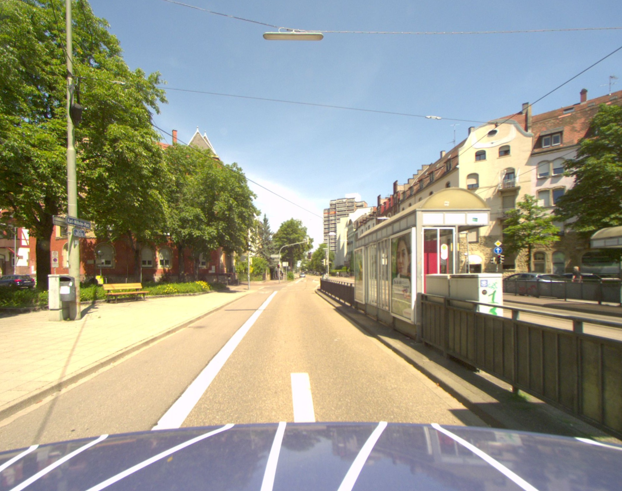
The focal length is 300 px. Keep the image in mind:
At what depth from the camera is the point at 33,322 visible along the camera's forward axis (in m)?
7.87

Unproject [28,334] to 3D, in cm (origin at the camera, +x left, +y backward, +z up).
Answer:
(694, -646, -217)

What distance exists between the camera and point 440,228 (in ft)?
19.4

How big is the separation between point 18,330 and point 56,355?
326 centimetres

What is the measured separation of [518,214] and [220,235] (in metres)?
32.5

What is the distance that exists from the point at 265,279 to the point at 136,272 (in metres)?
18.8

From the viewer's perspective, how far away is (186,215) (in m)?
19.2

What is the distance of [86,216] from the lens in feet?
41.1

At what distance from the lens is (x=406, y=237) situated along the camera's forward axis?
6182 millimetres

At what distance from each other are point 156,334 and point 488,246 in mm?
41762

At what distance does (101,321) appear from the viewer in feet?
28.1

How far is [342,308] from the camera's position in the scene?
1244 cm

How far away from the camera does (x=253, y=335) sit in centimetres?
756

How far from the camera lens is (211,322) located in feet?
32.0

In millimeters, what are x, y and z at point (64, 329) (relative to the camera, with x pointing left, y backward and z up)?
(6691, -7258, -2270)

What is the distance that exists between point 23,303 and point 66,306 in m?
3.47

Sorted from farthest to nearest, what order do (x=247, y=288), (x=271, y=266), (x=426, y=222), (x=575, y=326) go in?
(x=271, y=266), (x=247, y=288), (x=575, y=326), (x=426, y=222)

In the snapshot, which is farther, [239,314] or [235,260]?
[235,260]

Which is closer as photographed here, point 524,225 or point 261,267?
point 524,225

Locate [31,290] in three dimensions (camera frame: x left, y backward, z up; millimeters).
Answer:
(12449, -11933, -1986)

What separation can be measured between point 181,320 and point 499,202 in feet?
136

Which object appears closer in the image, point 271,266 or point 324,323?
point 324,323

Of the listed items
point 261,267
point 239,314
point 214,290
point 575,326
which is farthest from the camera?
point 261,267
